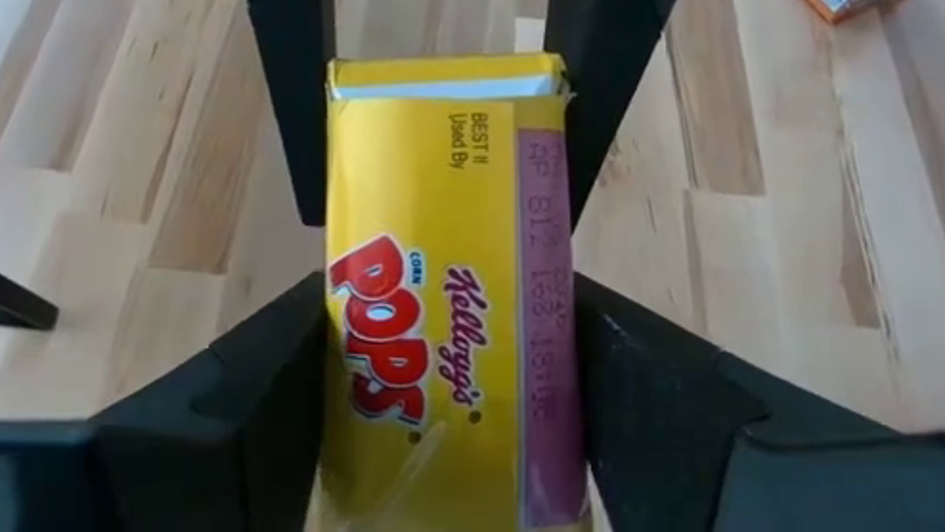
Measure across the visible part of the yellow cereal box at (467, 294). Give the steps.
True span ≈ 3.4 cm
Opposite edges: (328, 300), (571, 291)
Apparent span = √((571 − 328)² + (300 − 291)²) = 243 px
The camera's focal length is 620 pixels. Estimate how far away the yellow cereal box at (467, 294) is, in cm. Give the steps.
Distance = focal length × true span / apparent span = 620 × 3.4 / 243 = 8.7 cm
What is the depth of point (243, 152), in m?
0.32
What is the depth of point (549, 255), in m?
0.08
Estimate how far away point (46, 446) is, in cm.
3.5
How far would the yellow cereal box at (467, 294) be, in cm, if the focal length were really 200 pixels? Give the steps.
Distance = focal length × true span / apparent span = 200 × 3.4 / 243 = 2.8 cm
